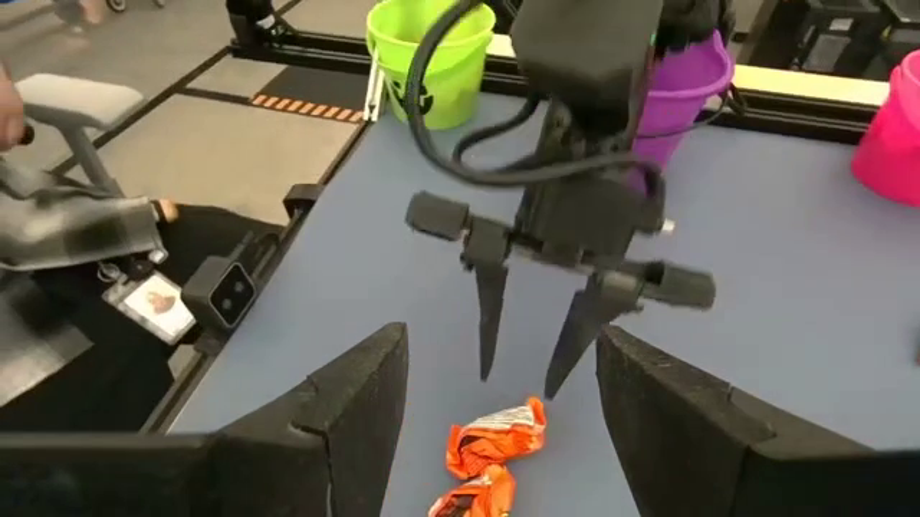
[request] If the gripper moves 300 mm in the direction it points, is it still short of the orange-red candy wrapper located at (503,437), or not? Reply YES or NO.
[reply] NO.
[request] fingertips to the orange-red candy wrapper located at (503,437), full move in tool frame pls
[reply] Right by 17 mm; down by 164 mm; forward by 154 mm.
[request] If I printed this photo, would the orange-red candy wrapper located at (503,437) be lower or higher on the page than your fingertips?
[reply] Lower.
